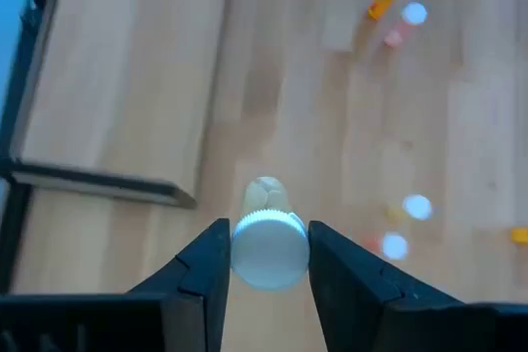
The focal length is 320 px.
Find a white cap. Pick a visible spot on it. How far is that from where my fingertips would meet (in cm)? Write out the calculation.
Where the fingertips would meet: at (272, 235), depth ≈ 11.0 cm
White cap: at (270, 243), depth ≈ 9.6 cm
Ahead = object depth - fingertip depth = 9.6 - 11.0 = -1.4 cm
Right of the fingertips ≈ -0.2 cm
Down from the fingertips ≈ 0.0 cm
Total distance = √(ahead² + right² + down²) = √((-1.4)² + (-0.2)² + 0.0²) = 1.4 cm
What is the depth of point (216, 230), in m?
0.094
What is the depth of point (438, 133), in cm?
44.9
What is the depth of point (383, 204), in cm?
42.6
